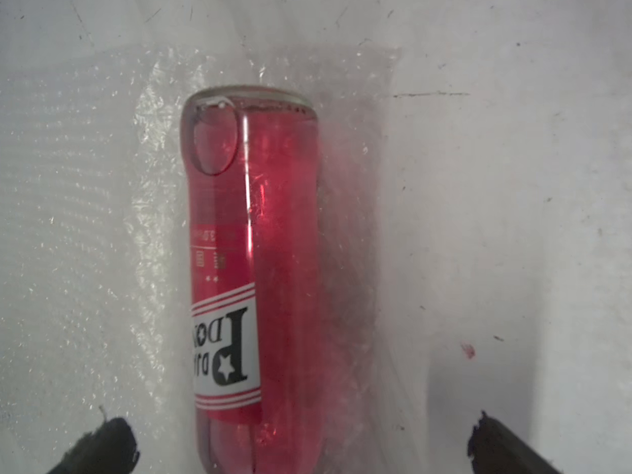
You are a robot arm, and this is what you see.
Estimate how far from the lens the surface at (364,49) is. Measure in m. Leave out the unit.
0.148

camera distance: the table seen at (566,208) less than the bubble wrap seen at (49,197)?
Yes

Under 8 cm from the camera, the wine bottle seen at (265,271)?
No

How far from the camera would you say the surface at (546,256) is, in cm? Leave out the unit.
12.4

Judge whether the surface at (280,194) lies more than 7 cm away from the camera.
Yes

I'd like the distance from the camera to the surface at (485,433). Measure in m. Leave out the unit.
0.084

